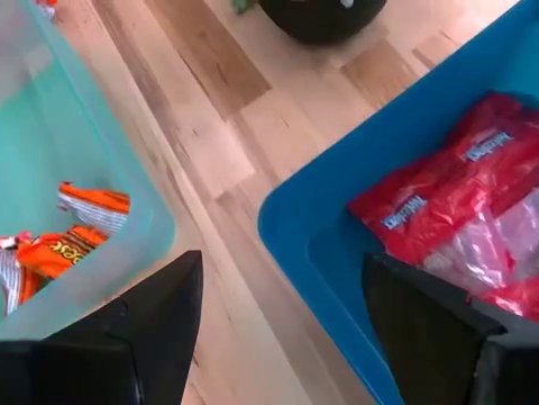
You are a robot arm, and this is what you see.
[INFO] the blue bin near (536, 54) lateral offset relative to the gripper: 13.6cm to the right
[INFO] forward distance from the gripper tips along the tool axis to the blue bin near (536, 54): 10.8cm
[INFO] vertical gripper jog to the blue bin near (536, 54) in wrist frame: 6.2cm up
